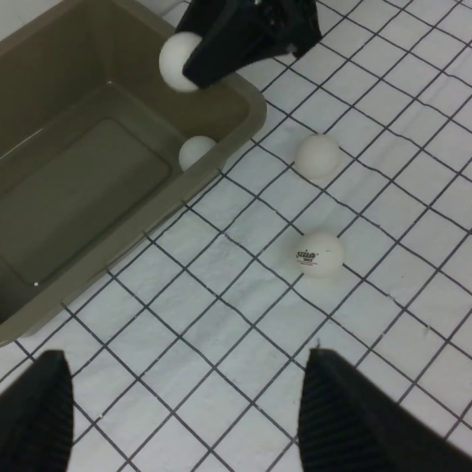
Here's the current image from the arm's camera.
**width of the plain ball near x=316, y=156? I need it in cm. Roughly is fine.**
Something like 4 cm.

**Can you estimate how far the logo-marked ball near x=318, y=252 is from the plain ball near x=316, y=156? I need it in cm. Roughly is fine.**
Estimated: 11 cm.

